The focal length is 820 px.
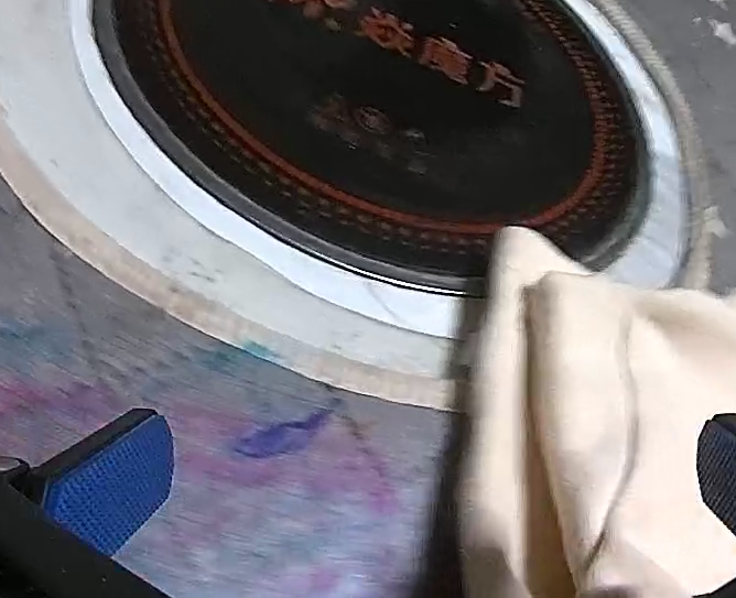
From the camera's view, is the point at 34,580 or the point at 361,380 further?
the point at 361,380

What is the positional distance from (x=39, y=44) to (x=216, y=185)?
0.251 feet

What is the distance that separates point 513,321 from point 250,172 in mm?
90

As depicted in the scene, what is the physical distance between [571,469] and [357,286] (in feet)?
0.26

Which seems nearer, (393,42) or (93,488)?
(93,488)

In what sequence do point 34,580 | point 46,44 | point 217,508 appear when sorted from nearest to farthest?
1. point 34,580
2. point 217,508
3. point 46,44

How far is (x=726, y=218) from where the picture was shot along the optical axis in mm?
327

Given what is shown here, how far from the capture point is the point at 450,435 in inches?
8.54

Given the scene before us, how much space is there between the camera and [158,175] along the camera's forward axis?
0.23 meters

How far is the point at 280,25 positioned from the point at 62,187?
11.6 cm

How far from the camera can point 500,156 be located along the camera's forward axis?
11.69 inches

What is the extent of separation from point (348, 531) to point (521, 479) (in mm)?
46

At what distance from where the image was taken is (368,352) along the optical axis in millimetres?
224

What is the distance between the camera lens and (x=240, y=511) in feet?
0.60

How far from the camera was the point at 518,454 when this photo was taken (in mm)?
207

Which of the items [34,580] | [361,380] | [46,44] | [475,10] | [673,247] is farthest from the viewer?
[475,10]

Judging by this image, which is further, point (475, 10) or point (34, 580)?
point (475, 10)

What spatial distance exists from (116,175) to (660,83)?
0.27m

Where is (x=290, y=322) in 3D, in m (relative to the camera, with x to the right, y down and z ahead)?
(-0.021, 0.006, 0.220)

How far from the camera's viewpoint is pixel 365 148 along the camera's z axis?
0.889 feet

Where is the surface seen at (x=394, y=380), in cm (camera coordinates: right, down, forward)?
(0.7, 2.2, 22.1)

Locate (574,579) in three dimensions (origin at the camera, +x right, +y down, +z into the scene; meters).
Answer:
(0.047, 0.067, 0.181)

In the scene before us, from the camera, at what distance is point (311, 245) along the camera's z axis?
9.41 inches
